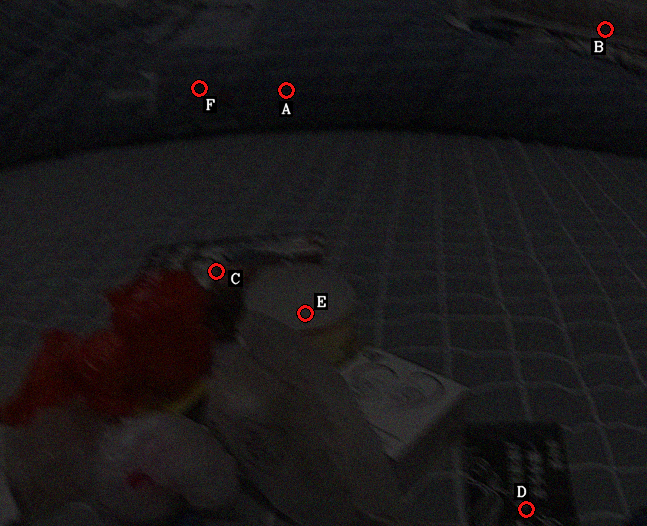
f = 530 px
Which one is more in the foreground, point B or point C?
Point C, by the look of it.

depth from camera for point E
About 29.9 centimetres from the camera.

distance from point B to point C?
It comes to 90.5 centimetres.

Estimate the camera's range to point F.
I'd say 94.7 centimetres.

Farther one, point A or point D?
That's point A.

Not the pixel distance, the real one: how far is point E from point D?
They're about 16.3 centimetres apart.

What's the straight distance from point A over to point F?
Estimated: 16.9 centimetres.

